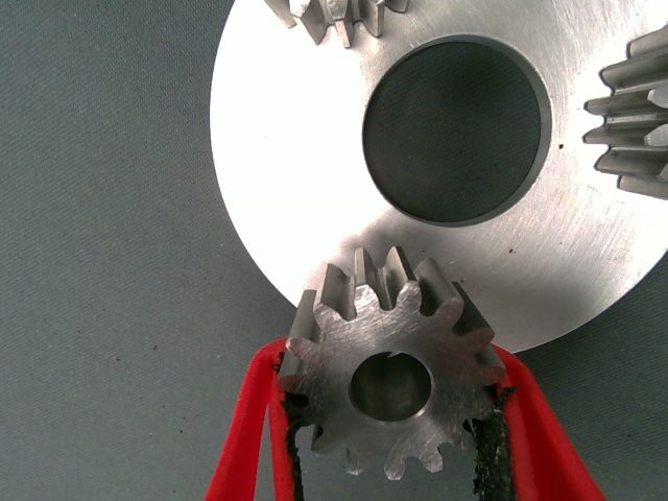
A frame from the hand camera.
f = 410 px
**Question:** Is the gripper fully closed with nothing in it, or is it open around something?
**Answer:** Partly open, around a gear.

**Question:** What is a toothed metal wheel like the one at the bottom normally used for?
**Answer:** Transmitting rotation between machine parts.

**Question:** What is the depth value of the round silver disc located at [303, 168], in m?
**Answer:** 0.116 m

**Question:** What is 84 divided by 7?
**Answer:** 12.

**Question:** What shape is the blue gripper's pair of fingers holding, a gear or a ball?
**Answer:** A gear, but the fingers are red and black, not blue.

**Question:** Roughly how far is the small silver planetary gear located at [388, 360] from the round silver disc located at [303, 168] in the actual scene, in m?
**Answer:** 0.060 m

